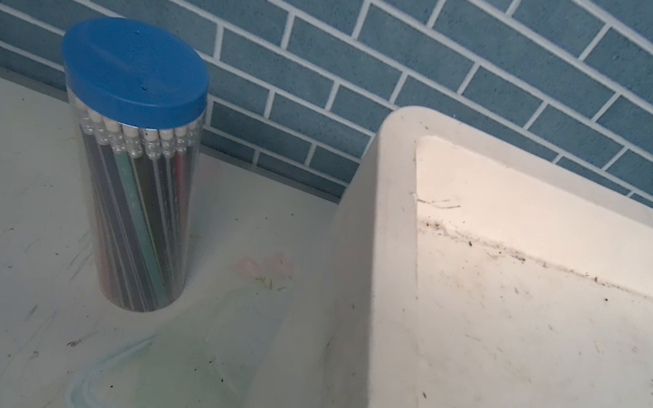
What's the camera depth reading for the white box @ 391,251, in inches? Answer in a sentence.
The distance from the camera to the white box @ 391,251 comes out to 4.3 in.
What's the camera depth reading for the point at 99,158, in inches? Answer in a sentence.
The distance from the camera to the point at 99,158 comes out to 9.6 in.
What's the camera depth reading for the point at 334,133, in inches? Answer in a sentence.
The distance from the camera to the point at 334,133 comes out to 19.2 in.
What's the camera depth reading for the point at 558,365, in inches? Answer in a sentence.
The distance from the camera to the point at 558,365 comes out to 5.5 in.
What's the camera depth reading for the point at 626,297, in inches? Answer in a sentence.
The distance from the camera to the point at 626,297 comes out to 7.1 in.
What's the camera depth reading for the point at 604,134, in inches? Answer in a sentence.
The distance from the camera to the point at 604,134 comes out to 17.0 in.
